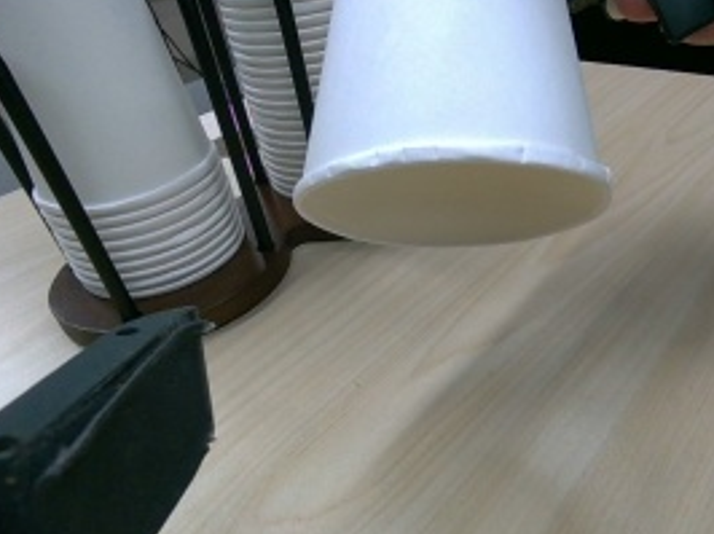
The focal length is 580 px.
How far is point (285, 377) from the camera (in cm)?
21.7
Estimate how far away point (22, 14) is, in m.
0.186
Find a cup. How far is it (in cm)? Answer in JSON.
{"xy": [452, 151], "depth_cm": 11.9}
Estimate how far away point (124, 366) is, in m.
0.071
